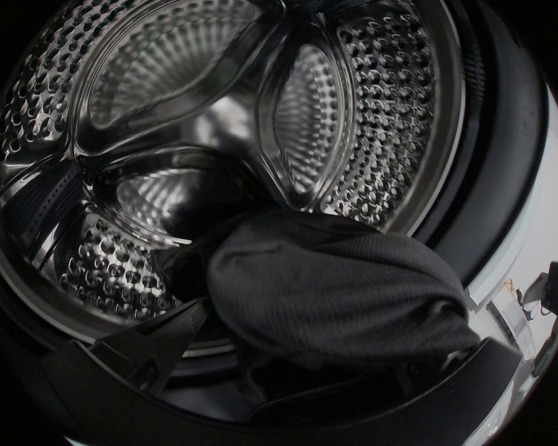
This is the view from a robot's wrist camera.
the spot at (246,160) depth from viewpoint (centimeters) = 22.8
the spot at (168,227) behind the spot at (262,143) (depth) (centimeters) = 3.8
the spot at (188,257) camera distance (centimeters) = 21.7
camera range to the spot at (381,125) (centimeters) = 20.9
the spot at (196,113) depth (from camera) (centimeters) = 15.5
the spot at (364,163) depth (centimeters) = 26.6
